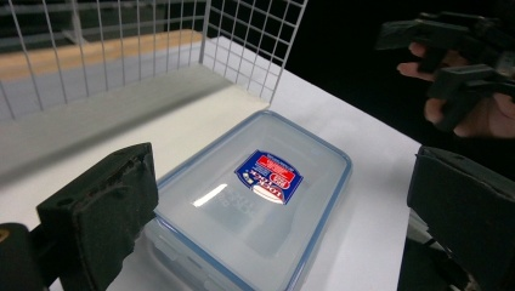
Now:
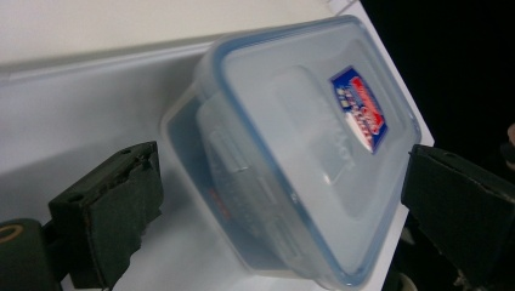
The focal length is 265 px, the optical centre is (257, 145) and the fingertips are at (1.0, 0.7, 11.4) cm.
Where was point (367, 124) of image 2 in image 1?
[276, 185]
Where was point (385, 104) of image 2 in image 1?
[298, 159]
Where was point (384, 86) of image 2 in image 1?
[298, 146]
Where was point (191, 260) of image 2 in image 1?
out of view
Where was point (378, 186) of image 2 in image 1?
[295, 225]
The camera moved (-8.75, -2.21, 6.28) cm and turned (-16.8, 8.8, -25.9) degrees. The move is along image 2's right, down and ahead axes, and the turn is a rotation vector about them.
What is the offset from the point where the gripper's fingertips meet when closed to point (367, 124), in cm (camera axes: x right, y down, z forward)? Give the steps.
Same point in image 1: (276, 185)
Lens distortion: small
With the camera's turn undone = (276, 185) rotated by (16.8, -8.8, 25.9) degrees = (234, 104)
Shift in x = 234 - 367 = -133 px
Pixels from centre = 234 - 257 = -23 px
Depth = (focal length * move right - pixels from centre * move ahead) / shift = (265 * (-8.75) - (-23) * 6.28) / (-133) = (-2318.75 - (-144.44)) / (-133) = -2174.31 / (-133) = 16.3 cm
Right of the camera = (x - centre x) * depth / focal length = (367 - 257) * 16.3 / 265 = 6.8 cm
Down from the camera = (y - centre y) * depth / focal length = (124 - 145) * 16.3 / 265 = -1.3 cm
Offset = (right, down, depth) - fingertips = (6.8, -1.3, 16.3) - (1.0, 0.7, 11.4) = (5.8, -2.0, 4.9) cm
Is that point where the fingertips would close? no
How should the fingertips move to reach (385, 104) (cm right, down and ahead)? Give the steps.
Same point in image 1: (298, 159)
Lens distortion: small
With the camera's turn undone = (298, 159) rotated by (16.8, -8.8, 25.9) degrees = (266, 91)
Shift in x = 266 - 385 = -119 px
Pixels from centre = 266 - 257 = 9 px
Depth = (focal length * move right - pixels from centre * move ahead) / shift = (265 * (-8.75) - 9 * 6.28) / (-119) = (-2318.75 - 56.52) / (-119) = -2375.27 / (-119) = 20.0 cm
Right of the camera = (x - centre x) * depth / focal length = (385 - 257) * 20.0 / 265 = 9.7 cm
Down from the camera = (y - centre y) * depth / focal length = (104 - 145) * 20.0 / 265 = -3.1 cm
Offset = (right, down, depth) - fingertips = (9.7, -3.1, 20.0) - (1.0, 0.7, 11.4) = (8.7, -3.8, 8.6) cm
Is that point where the fingertips would close? no
